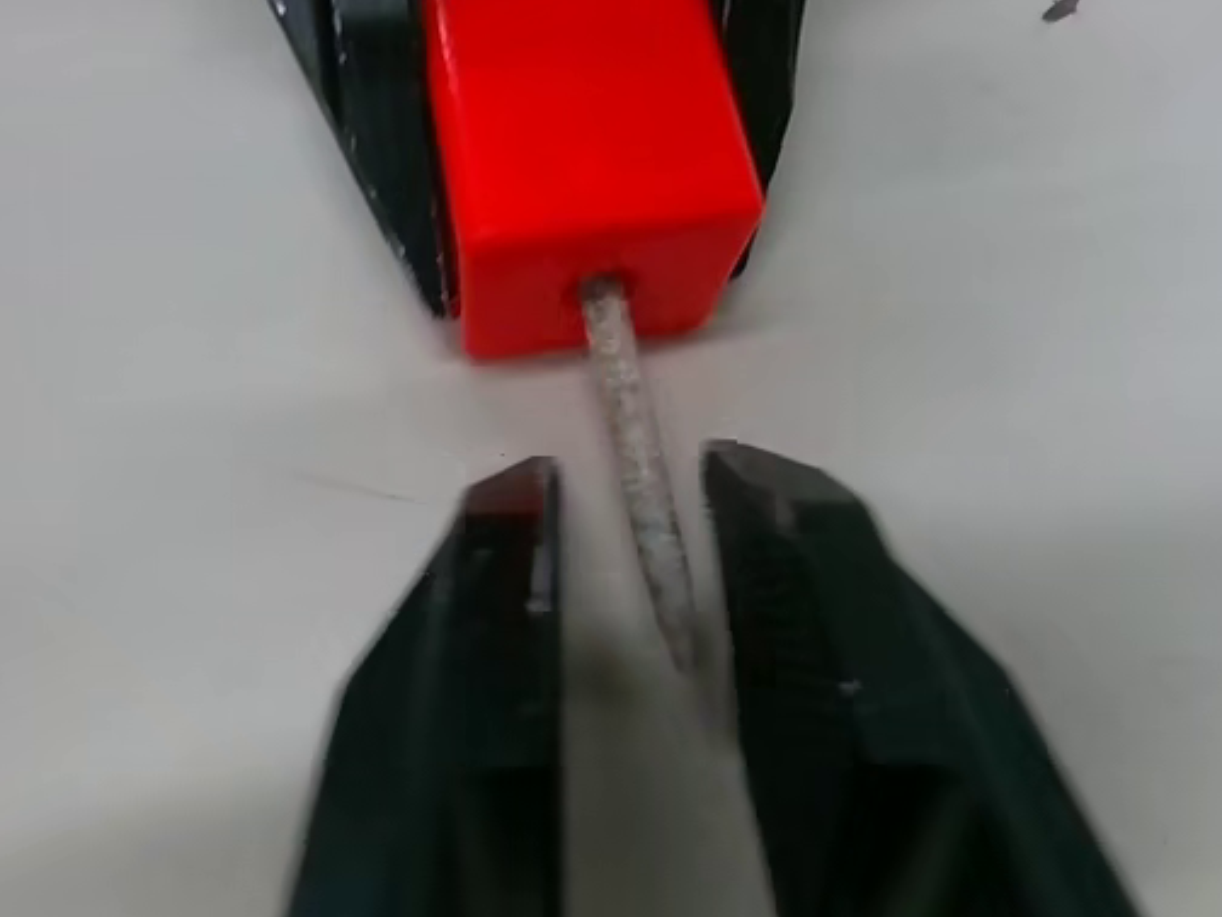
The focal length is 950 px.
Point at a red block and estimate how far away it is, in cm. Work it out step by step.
Pixel: (587, 127)
Edge pixels: (444, 173), (742, 135)
Size in pixels = √((742 − 444)² + (173 − 135)²) = 300 px
Physical size ≈ 2.9 cm
Distance = focal length × physical size / size in pixels = 950 × 2.9 / 300 = 9.2 cm
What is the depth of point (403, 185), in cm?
9.6
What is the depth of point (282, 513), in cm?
10.2
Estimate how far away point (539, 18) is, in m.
0.09
